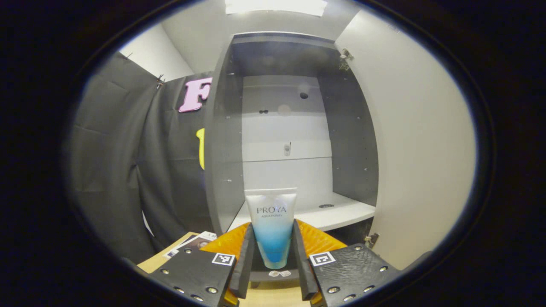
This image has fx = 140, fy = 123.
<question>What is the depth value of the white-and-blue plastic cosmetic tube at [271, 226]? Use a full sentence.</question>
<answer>The camera is separated from the white-and-blue plastic cosmetic tube at [271, 226] by 4.8 inches.</answer>
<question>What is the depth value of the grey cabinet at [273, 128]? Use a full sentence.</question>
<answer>The camera is separated from the grey cabinet at [273, 128] by 22.0 inches.</answer>
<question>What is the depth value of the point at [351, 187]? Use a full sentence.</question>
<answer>The camera is separated from the point at [351, 187] by 15.8 inches.</answer>
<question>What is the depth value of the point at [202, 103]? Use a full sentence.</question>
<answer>The camera is separated from the point at [202, 103] by 31.9 inches.</answer>
